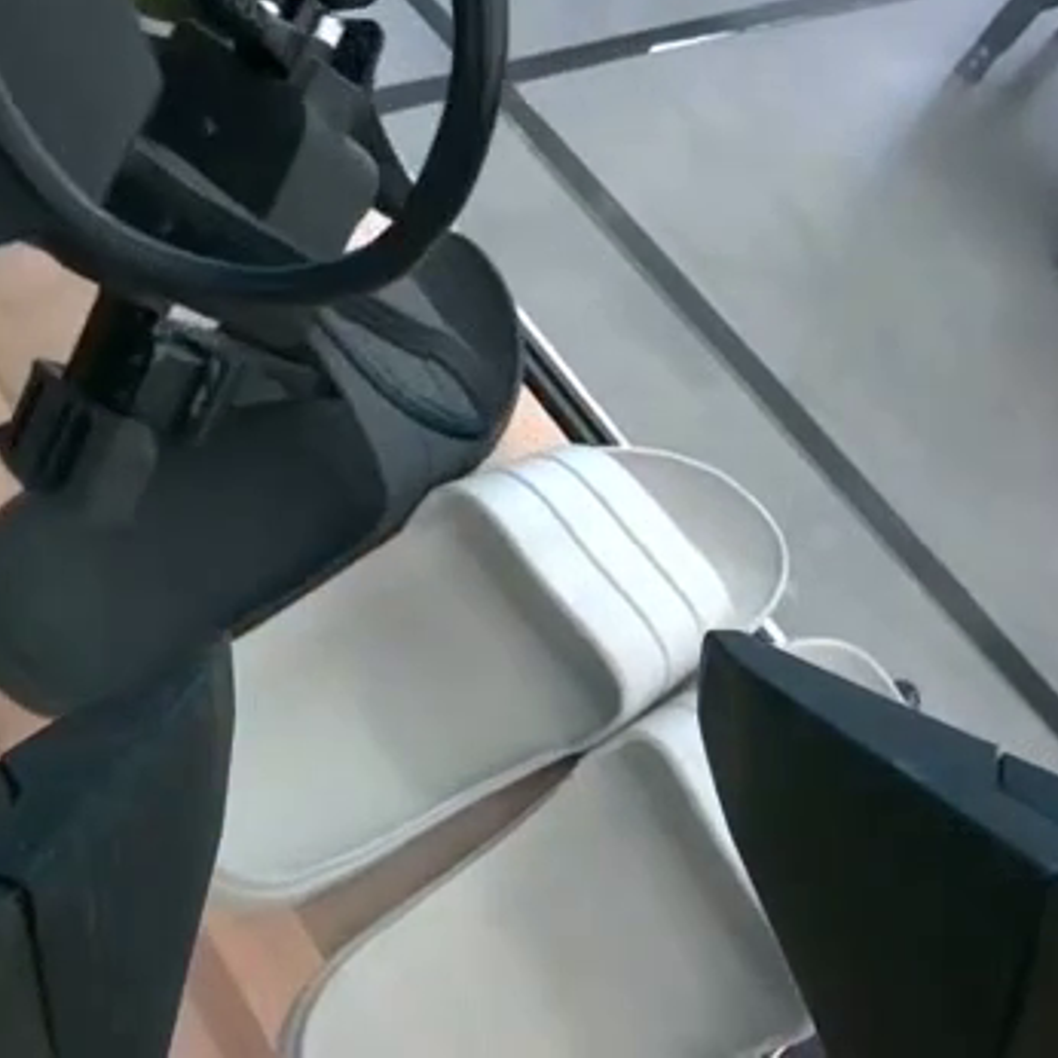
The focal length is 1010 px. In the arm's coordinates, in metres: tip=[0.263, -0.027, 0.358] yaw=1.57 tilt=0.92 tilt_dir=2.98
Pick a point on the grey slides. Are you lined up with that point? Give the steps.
Grey slides: at (466, 631)
Where the gripper would land if lowered vertically: (234, 998)
Gap right in the picture ~ 0.058 m
Gap up in the picture ~ 0.101 m
Picture right, in the arm's axes = (cos(yaw), sin(yaw)) = (cos(1.57), sin(1.57)) = (0.001, 1.000)
Picture up, in the arm's axes = (-sin(yaw), cos(yaw)) = (-1.000, 0.001)
Move = gap right * picture right + gap up * picture up = 0.058 * (0.001, 1.000) + 0.101 * (-1.000, 0.001) = (-0.101, 0.058) m
Goal = tip + move = (0.263, -0.027) + (-0.101, 0.058) = (0.162, 0.031) m
Length of the move = sqrt((-0.101)**2 + 0.058**2) = 0.116 m
Lined up (within 0.02 m)? 0.116 >= 0.02, so no
